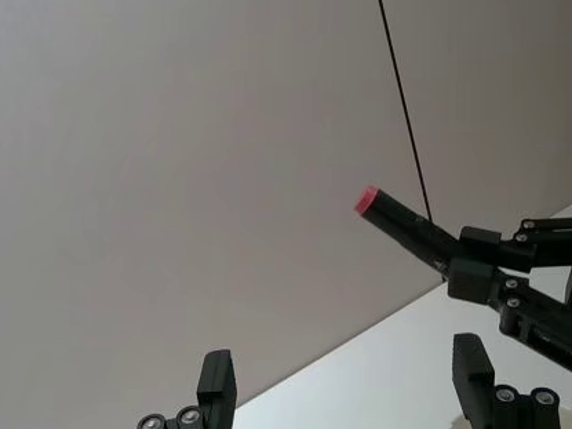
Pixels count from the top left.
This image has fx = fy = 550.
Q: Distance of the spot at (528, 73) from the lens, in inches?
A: Depth: 24.6 inches.
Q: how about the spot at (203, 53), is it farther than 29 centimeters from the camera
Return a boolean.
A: true
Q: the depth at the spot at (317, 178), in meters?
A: Roughly 0.535 meters from the viewpoint.
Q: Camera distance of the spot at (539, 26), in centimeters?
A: Looks like 61.3 centimeters.
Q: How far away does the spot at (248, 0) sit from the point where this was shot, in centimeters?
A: 46.7 centimeters.
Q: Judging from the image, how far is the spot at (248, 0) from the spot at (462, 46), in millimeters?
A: About 251 millimeters, straight-line.
